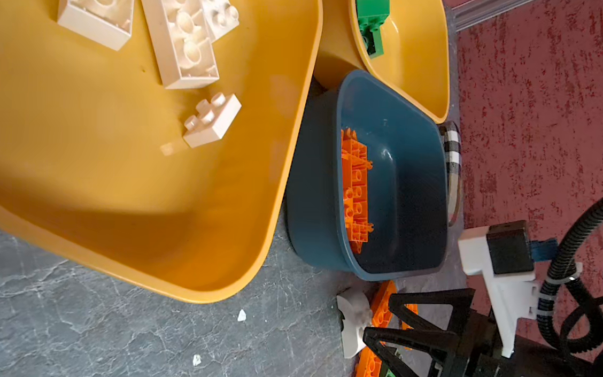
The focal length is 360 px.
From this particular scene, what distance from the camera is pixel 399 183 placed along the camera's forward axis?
0.49 m

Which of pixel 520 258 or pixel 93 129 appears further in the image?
pixel 520 258

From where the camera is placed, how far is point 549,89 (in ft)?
2.50

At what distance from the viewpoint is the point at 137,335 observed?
0.651 feet

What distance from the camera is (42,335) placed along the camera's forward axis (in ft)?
0.53

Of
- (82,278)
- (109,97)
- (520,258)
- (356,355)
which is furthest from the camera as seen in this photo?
(356,355)

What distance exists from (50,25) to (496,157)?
809 millimetres

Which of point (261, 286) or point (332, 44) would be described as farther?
point (332, 44)

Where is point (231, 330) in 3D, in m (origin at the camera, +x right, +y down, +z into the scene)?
(-0.053, 0.100, 0.256)

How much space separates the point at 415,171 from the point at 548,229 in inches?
16.47

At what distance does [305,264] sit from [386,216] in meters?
0.17

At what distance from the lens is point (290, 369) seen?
0.30m

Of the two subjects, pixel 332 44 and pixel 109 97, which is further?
pixel 332 44

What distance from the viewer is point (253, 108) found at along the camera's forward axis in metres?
0.27

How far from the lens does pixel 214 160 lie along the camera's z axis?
256mm

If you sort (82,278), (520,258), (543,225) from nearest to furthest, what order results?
(82,278)
(520,258)
(543,225)

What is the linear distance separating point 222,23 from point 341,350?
30.4 centimetres

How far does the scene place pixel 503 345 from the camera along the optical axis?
0.28 m

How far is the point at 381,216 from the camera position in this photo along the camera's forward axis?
463 millimetres

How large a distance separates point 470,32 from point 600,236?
0.46 metres

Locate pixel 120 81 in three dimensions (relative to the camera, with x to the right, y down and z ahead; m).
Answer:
(-0.107, -0.058, 0.210)

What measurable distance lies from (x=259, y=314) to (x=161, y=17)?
0.20 m

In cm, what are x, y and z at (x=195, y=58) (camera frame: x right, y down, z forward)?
(-6.8, -7.5, 23.1)
